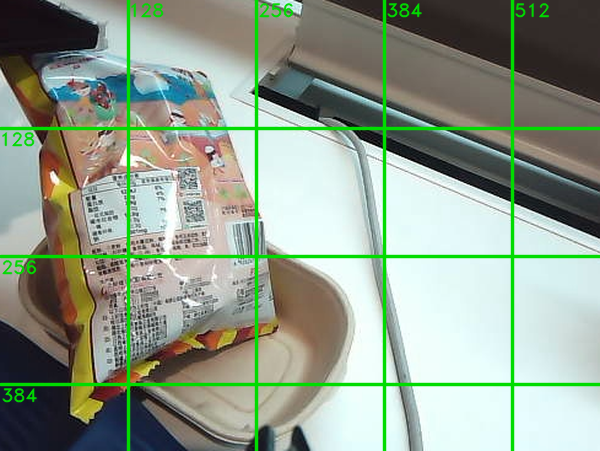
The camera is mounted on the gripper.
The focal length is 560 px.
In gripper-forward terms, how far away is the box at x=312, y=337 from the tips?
The remaining forward travel before the fingers are even with the box at x=312, y=337 is 20 cm.

